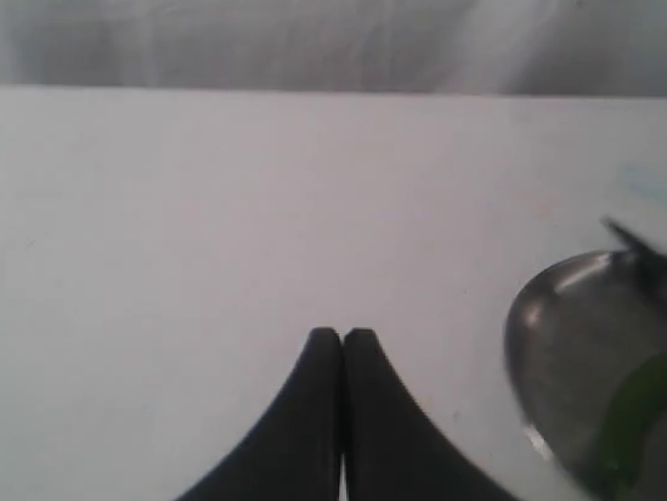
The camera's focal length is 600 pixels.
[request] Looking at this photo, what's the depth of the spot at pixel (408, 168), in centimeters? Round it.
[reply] Approximately 63 cm.
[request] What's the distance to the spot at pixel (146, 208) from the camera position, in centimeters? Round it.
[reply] Approximately 54 cm.
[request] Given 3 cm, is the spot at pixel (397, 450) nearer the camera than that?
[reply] No.
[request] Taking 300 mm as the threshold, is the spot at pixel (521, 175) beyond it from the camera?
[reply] Yes.
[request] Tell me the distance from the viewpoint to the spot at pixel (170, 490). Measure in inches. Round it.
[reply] Approximately 13 in.
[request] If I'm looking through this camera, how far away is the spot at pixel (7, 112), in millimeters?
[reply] Approximately 679 mm.
